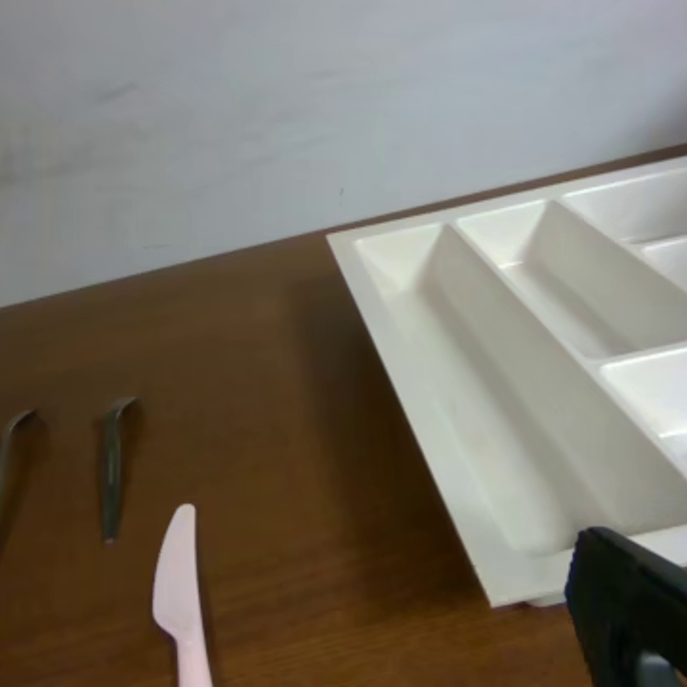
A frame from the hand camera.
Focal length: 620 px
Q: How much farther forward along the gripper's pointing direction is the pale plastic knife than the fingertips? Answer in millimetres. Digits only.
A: 137
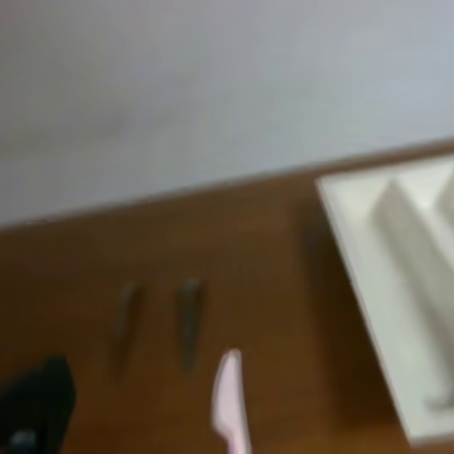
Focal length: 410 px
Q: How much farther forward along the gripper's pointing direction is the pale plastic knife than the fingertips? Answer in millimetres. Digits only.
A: 154
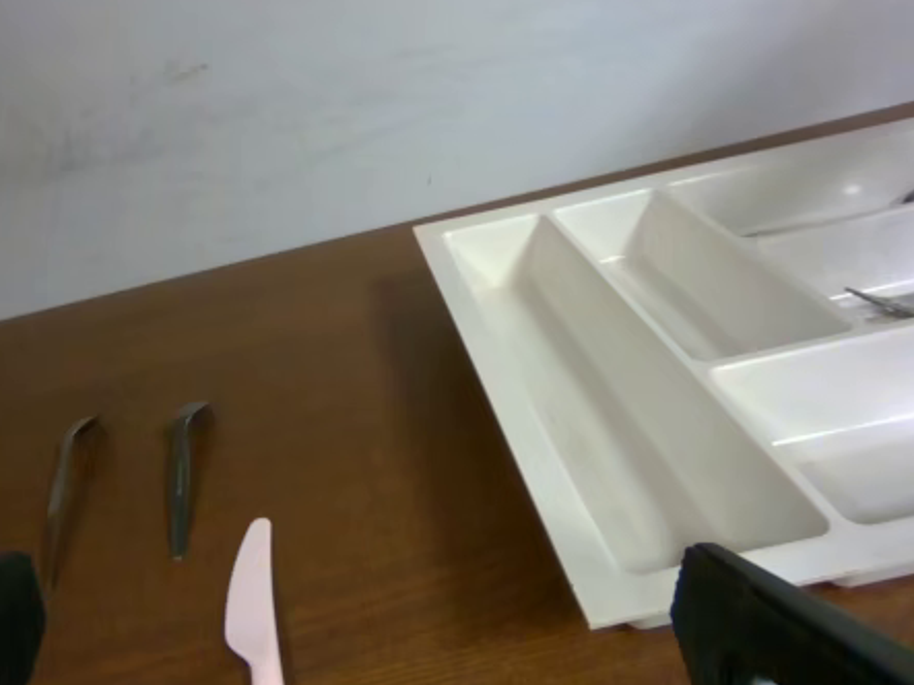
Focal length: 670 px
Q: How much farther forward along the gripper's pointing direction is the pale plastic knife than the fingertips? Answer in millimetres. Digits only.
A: 139
